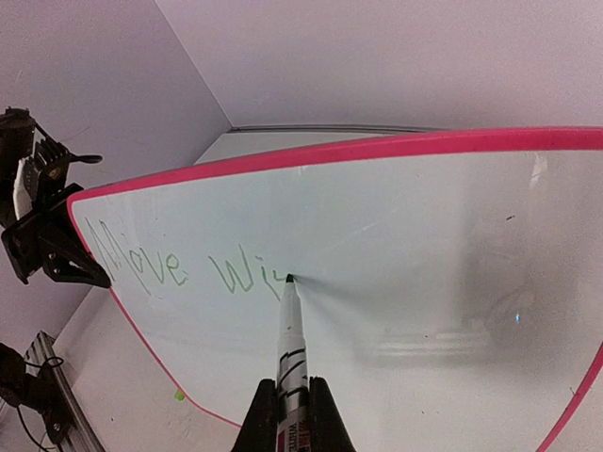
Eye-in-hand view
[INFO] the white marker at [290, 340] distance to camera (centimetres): 10.4
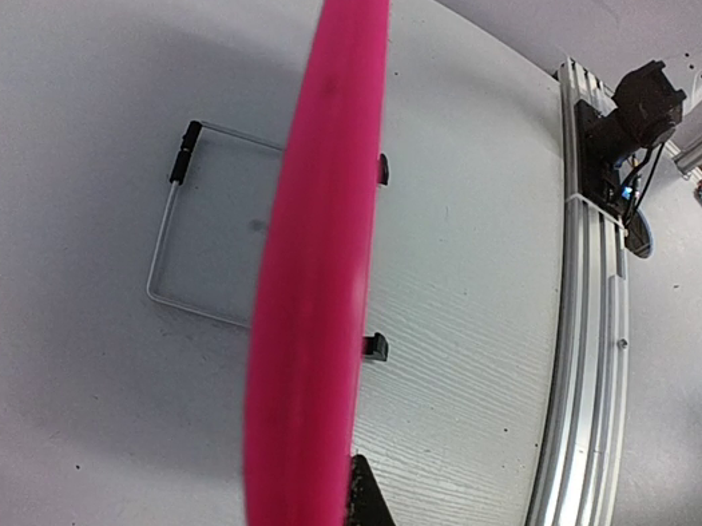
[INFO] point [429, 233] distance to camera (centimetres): 39.7
